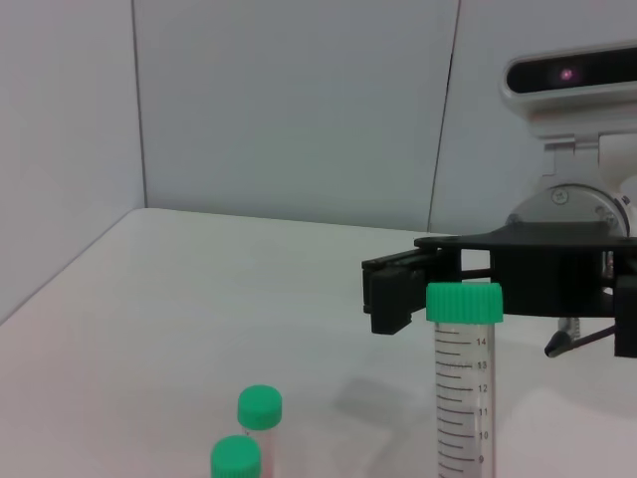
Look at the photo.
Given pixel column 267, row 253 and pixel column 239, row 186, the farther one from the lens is pixel column 239, row 186.
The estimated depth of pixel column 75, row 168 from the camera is 25.1 inches.
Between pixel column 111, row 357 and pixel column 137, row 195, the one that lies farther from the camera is pixel column 137, row 195.
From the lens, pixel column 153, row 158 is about 31.7 inches away.
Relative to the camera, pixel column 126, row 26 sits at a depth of 28.4 inches.
